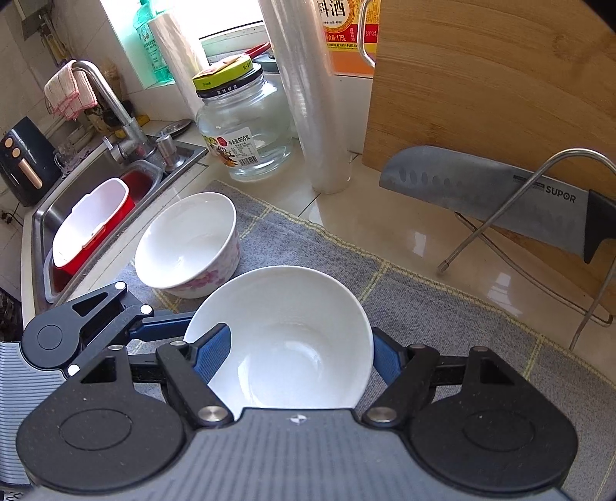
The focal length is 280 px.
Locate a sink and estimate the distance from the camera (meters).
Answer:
(96, 208), 0.495 meters

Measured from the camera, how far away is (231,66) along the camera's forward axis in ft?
0.834

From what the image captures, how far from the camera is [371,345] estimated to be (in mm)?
116

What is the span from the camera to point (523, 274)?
19.7 centimetres

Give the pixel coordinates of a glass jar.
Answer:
(246, 131)

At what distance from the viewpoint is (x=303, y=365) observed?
5.94 inches

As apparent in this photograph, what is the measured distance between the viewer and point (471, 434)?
0.144 ft

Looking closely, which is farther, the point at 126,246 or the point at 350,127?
the point at 126,246

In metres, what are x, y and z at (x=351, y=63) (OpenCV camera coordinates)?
(0.058, -0.213, 0.247)

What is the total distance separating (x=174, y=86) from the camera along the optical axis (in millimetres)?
488

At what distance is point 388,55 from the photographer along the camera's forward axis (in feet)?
0.555

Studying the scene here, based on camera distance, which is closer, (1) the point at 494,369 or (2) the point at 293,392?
(1) the point at 494,369

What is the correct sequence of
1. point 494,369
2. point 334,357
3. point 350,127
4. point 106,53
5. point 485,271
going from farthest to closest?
point 106,53 → point 350,127 → point 485,271 → point 334,357 → point 494,369

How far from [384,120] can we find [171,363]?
0.725 ft

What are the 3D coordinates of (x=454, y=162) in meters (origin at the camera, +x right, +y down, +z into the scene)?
(0.110, -0.071, 0.170)

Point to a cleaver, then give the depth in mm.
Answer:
[481, 189], 164 mm

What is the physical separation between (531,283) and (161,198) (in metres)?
0.481

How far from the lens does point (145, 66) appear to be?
516 mm

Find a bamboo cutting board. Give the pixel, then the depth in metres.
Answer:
(500,84), 0.121 metres

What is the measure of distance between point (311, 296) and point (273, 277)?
2.5cm

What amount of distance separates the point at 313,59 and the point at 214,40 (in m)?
0.459
